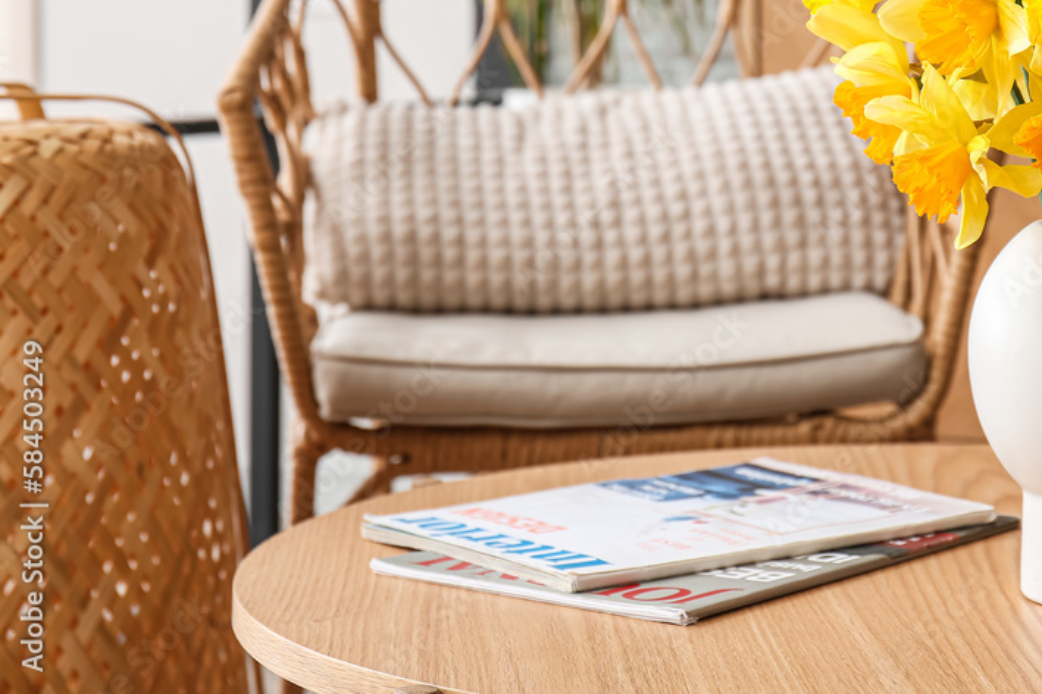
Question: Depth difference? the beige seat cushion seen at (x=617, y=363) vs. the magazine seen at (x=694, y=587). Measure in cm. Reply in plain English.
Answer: Relative to the magazine seen at (x=694, y=587), the beige seat cushion seen at (x=617, y=363) is further back by 68.3 cm.

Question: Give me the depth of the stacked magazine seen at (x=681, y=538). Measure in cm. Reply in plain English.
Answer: The distance from the camera to the stacked magazine seen at (x=681, y=538) is 112.3 cm.

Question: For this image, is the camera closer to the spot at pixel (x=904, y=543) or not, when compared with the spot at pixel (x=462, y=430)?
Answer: yes

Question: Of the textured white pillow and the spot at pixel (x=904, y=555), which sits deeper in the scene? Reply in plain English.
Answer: Comparing the textured white pillow with the spot at pixel (x=904, y=555), the object at greater depth is the textured white pillow.

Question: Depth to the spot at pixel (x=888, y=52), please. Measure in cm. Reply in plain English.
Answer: Measured from the camera, the spot at pixel (x=888, y=52) is 102.4 cm away.

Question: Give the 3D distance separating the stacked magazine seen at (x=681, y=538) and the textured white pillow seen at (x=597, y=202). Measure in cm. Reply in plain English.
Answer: distance from the stacked magazine seen at (x=681, y=538) to the textured white pillow seen at (x=597, y=202) is roughly 86.5 cm

